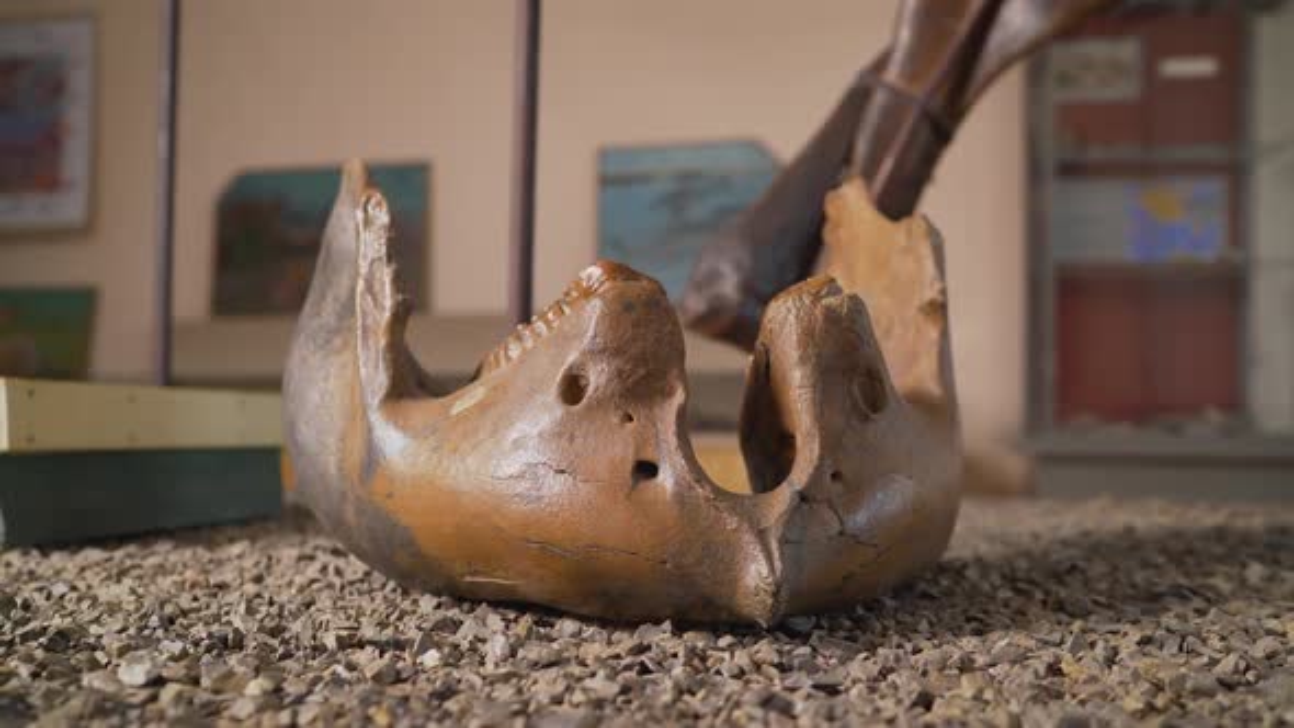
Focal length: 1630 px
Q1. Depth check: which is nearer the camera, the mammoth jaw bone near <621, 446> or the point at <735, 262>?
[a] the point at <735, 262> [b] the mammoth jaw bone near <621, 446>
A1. [b]

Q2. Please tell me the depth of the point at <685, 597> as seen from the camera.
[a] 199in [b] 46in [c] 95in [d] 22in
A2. [b]

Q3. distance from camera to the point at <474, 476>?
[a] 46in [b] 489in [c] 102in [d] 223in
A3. [a]

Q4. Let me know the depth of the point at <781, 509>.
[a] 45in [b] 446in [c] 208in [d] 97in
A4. [a]

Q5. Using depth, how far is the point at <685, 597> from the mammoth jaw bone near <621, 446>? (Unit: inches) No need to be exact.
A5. 5in

